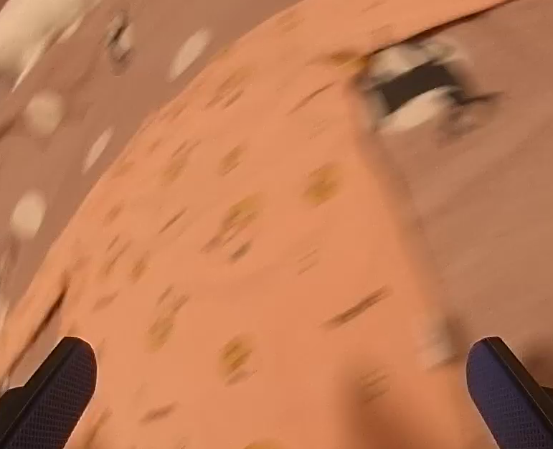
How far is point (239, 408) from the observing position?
21.2 cm

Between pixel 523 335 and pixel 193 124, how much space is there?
34.5cm

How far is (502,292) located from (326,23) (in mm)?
261

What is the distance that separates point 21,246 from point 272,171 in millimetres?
566

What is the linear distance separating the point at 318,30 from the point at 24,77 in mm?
635

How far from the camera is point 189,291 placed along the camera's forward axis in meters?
0.288

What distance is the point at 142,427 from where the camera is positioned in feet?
0.845

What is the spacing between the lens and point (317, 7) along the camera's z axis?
1.153ft

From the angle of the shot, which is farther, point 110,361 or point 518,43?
point 110,361

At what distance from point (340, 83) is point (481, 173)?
0.423 ft

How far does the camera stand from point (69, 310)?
0.412 m

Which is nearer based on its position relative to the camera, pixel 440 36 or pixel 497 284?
pixel 497 284

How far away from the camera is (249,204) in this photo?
287 millimetres

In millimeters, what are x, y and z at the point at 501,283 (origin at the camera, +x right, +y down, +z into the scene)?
(86, 23, 154)

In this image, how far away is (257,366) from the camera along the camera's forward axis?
218 millimetres

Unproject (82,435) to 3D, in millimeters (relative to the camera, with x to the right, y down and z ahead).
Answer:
(-156, 169, 301)

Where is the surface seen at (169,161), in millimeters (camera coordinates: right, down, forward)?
(-101, -60, 407)

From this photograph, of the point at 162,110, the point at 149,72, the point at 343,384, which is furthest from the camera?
the point at 149,72

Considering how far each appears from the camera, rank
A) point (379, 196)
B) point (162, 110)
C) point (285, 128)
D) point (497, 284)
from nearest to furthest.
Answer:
point (497, 284), point (379, 196), point (285, 128), point (162, 110)

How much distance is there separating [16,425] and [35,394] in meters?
0.011

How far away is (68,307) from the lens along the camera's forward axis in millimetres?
418

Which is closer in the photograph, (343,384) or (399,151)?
(343,384)

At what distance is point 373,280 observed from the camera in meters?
0.195
